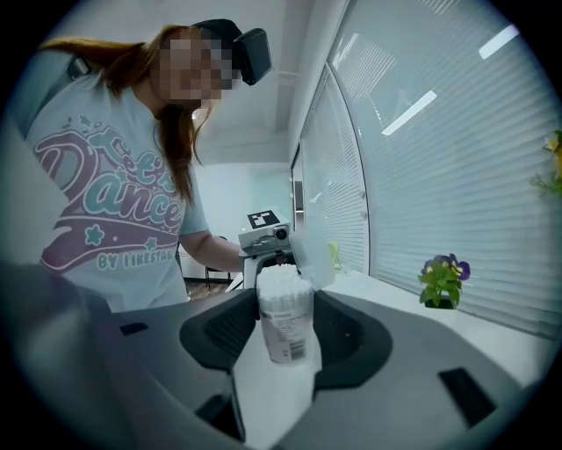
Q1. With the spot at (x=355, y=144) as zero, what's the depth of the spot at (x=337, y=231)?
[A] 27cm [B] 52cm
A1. A

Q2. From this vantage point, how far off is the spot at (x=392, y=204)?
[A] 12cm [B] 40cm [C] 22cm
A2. B

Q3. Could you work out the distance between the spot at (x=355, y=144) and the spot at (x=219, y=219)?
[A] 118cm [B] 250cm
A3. B

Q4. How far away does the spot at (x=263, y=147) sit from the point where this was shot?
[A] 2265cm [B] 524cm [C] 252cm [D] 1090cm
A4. C

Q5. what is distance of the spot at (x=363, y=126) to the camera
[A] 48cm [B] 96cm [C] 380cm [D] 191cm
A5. A

